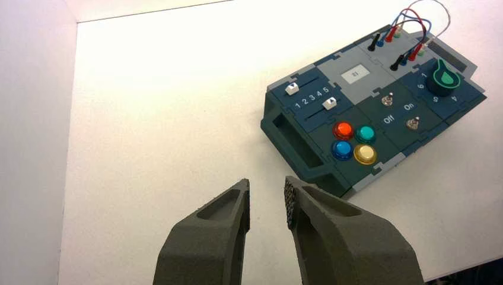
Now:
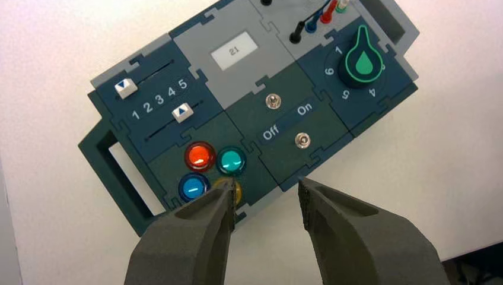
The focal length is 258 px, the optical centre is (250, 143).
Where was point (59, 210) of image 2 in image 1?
[95, 224]
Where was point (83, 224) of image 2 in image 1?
[113, 237]
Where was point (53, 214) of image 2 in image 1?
[90, 227]
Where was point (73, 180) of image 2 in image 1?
[110, 200]
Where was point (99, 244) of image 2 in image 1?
[123, 255]
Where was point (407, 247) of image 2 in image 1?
on the gripper
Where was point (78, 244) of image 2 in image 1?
[105, 254]
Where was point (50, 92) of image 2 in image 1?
[104, 136]
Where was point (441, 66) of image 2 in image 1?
hidden
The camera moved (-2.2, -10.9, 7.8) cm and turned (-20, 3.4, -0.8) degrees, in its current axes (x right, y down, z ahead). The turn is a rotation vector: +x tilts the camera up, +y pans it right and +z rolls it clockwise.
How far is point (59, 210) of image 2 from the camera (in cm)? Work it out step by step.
Match in image 1: (95, 224)
Lens distortion: small
Corrected for the turn = (95, 224) rotated by (20, -3.4, 0.8) degrees = (80, 130)
Shift in y = 130 - 210 = -80 px
Pixels from centre = 130 - 143 = -13 px
Depth = (focal length * move down - pixels from centre * move ahead) / shift = (258 * (-10.9) - (-13) * 7.8) / (-80) = (-2812.2 - (-101.4)) / (-80) = -2710.8 / (-80) = 33.9 cm
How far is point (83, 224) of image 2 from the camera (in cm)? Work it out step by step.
Match in image 1: (113, 237)
Lens distortion: small
Corrected for the turn = (113, 237) rotated by (20, -3.4, 0.8) degrees = (101, 143)
Shift in y = 143 - 224 = -81 px
Pixels from centre = 143 - 143 = 0 px
Depth = (focal length * move down - pixels from centre * move ahead) / shift = (258 * (-10.9) - 0 * 7.8) / (-81) = (-2812.2 - 0) / (-81) = -2812.2 / (-81) = 34.7 cm
